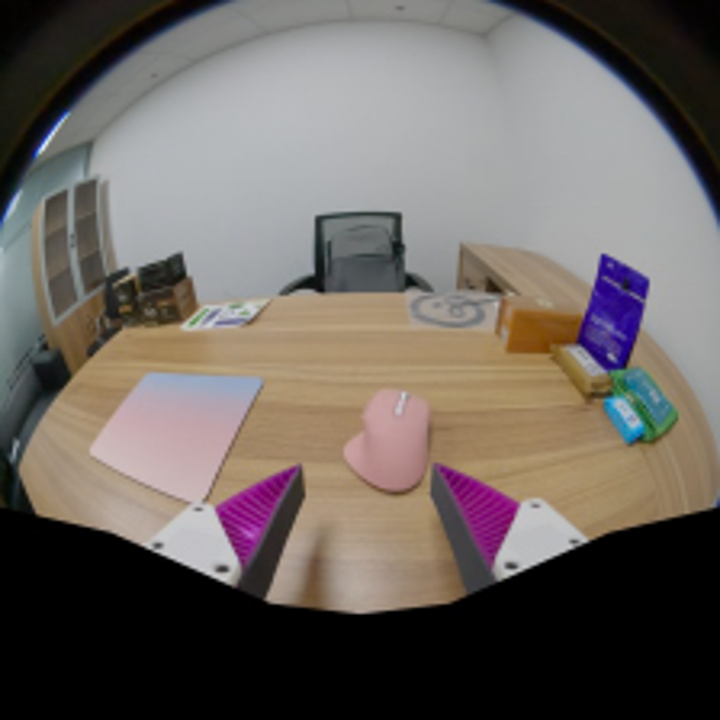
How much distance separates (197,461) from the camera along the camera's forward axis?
0.845ft

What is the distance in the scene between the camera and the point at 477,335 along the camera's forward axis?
46.2 cm

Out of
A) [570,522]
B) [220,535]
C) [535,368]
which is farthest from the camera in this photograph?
[535,368]

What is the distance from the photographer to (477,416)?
0.998ft

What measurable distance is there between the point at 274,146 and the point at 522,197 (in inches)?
62.07

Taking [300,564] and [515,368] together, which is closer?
[300,564]

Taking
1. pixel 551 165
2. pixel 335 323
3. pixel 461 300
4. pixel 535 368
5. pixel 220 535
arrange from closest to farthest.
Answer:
pixel 220 535
pixel 535 368
pixel 335 323
pixel 461 300
pixel 551 165

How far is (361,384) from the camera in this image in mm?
369

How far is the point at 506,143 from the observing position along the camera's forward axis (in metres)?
1.139

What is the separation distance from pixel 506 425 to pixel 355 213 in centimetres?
124.4

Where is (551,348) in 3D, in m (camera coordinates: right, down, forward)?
(0.315, -0.018, 0.387)

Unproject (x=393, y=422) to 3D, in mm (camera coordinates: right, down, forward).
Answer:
(31, 59, 256)

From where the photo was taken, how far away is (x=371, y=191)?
1.446m

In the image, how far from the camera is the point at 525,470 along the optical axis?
0.758ft

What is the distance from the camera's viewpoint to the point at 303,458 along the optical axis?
0.884 feet

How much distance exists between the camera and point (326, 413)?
32.5 cm

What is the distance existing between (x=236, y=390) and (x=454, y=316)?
0.414 meters

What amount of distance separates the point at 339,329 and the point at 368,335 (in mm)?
60

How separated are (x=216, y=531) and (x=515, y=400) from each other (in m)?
0.350

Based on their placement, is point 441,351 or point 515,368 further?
point 441,351

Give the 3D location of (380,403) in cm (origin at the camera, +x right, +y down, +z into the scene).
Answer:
(2.0, 4.3, 27.1)

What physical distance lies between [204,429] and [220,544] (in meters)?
0.271

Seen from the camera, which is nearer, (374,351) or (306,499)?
(306,499)
